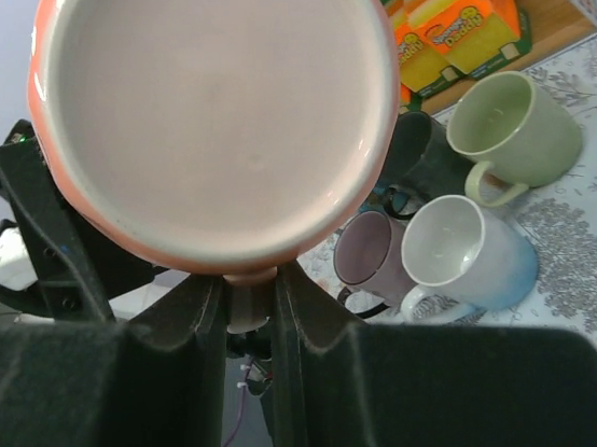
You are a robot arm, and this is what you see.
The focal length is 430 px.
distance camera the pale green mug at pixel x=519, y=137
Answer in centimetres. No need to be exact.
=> 36 cm
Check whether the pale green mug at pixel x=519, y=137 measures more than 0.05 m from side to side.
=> Yes
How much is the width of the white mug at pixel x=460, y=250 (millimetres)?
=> 116 mm
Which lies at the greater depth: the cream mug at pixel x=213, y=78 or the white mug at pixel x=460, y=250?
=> The white mug
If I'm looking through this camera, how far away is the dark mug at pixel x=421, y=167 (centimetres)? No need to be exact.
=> 45 cm
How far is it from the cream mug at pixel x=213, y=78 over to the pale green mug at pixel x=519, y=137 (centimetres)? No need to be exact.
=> 36 cm
